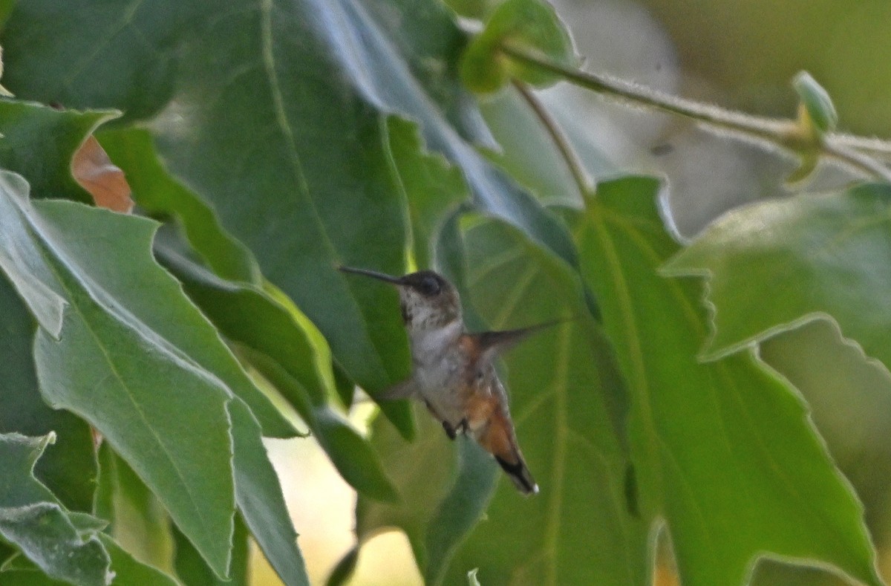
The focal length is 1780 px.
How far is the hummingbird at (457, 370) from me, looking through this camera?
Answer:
The picture puts the hummingbird at (457, 370) at a depth of 19.5 in.
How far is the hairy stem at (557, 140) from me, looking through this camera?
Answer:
The picture puts the hairy stem at (557, 140) at a depth of 20.0 in.
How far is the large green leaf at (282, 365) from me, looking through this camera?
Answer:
The picture puts the large green leaf at (282, 365) at a depth of 16.8 in.
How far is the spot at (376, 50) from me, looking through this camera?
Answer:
The picture puts the spot at (376, 50) at a depth of 18.1 in.
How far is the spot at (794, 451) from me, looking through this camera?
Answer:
The picture puts the spot at (794, 451) at a depth of 19.2 in.
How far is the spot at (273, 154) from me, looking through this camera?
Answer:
The picture puts the spot at (273, 154) at a depth of 16.3 in.
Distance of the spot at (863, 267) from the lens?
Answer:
The camera depth at the spot at (863, 267) is 17.8 in.
